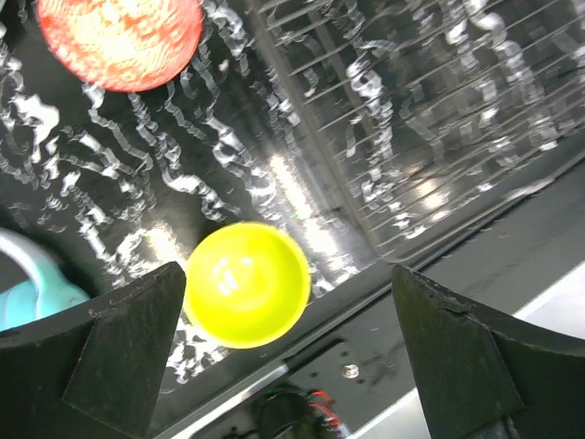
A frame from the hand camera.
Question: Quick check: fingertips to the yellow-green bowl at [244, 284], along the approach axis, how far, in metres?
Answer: ~0.097 metres.

